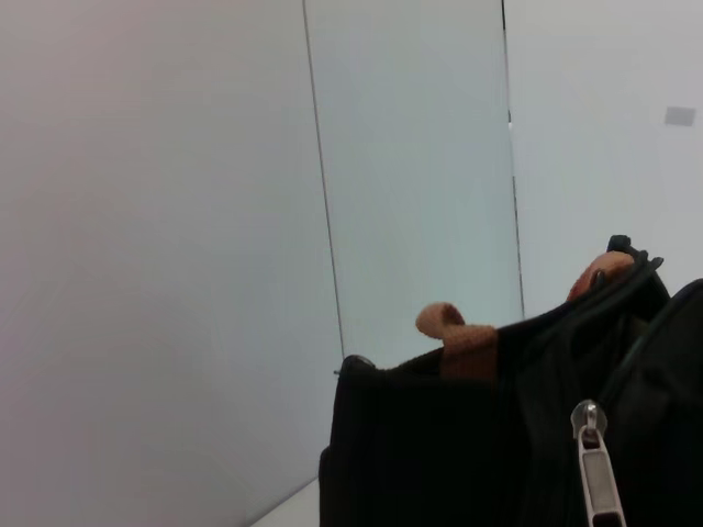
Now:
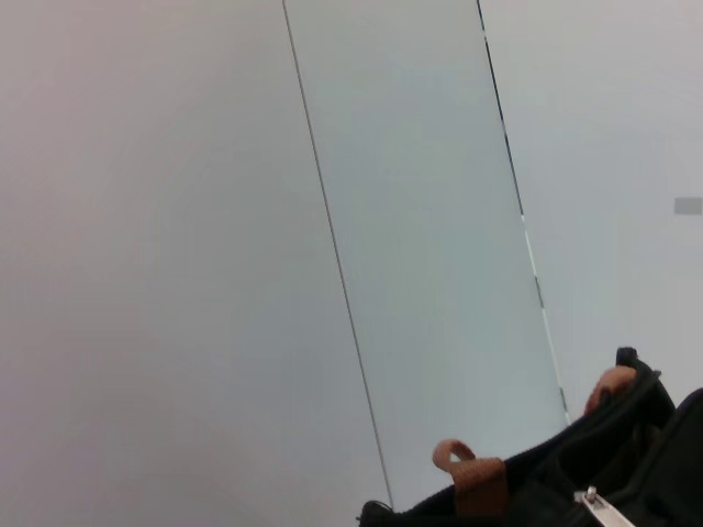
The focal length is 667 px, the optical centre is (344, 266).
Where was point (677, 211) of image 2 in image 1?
[668, 122]
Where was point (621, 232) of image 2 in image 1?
[607, 136]
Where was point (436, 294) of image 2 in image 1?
[414, 180]
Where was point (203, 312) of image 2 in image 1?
[169, 163]
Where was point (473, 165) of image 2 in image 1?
[467, 47]
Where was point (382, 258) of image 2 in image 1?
[364, 134]
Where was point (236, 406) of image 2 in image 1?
[199, 268]
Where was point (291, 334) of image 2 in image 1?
[262, 200]
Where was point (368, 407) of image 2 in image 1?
[334, 286]
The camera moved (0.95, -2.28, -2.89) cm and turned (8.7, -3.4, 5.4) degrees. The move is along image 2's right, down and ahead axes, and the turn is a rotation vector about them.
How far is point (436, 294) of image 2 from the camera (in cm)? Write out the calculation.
In image 1: (414, 180)
Lens distortion: small
Corrected for the turn = (414, 180) rotated by (-8.7, 3.4, -5.4) degrees = (450, 273)
Parallax in y = 273 − 294 = -21 px
Pixels from centre = 273 − 266 = 7 px
Depth = (focal length × move down − pixels from centre × move ahead) ÷ parallax = (667 × (-2.28) − 7 × (-2.89)) ÷ (-21) = (-1520.76 − (-20.23)) ÷ (-21) = -1500.53 ÷ (-21) = 71.5 cm
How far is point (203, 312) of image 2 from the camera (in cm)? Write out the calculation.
In image 1: (169, 163)
Lens distortion: small
Corrected for the turn = (169, 163) rotated by (-8.7, 3.4, -5.4) degrees = (208, 280)
Parallax in y = 280 − 312 = -32 px
Pixels from centre = 280 − 266 = 14 px
Depth = (focal length × move down − pixels from centre × move ahead) ÷ parallax = (667 × (-2.28) − 14 × (-2.89)) ÷ (-32) = (-1520.76 − (-40.46)) ÷ (-32) = -1480.3 ÷ (-32) = 46.3 cm
